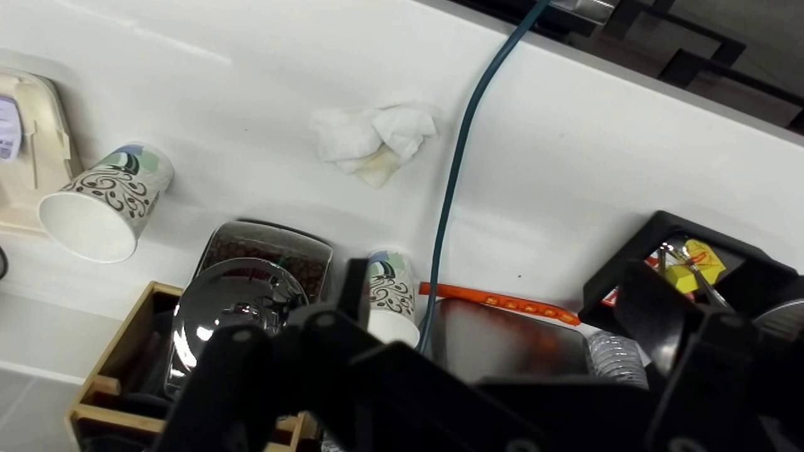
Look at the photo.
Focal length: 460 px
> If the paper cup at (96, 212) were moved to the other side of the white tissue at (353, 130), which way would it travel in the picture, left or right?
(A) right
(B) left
(A)
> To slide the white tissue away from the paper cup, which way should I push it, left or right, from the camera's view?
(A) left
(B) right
(B)
